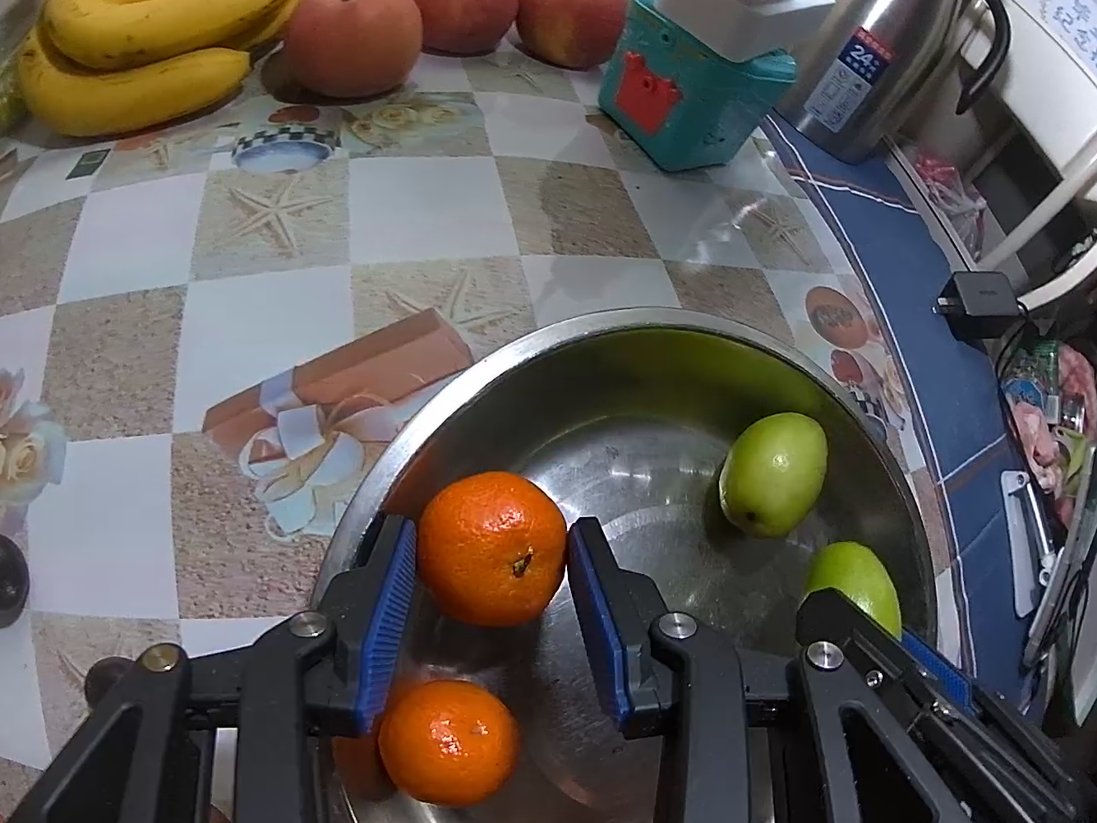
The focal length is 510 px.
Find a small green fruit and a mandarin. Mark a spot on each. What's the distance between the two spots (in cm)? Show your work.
Small green fruit: at (771, 479), depth ≈ 14.5 cm
Mandarin: at (492, 538), depth ≈ 11.2 cm
Difference across the image ≈ 9.2 cm
Depth difference = 14.5 - 11.2 = 3.3 cm
Straight-line distance = √(difference across the image² + depth difference²) = √(9.2² + 3.3²) = 9.8 cm
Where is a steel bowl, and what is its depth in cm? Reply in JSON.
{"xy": [620, 413], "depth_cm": 17.4}
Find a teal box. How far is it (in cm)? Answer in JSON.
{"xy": [689, 104], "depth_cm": 20.4}
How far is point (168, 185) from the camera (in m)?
0.185
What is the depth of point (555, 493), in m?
0.163
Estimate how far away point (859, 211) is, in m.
0.289
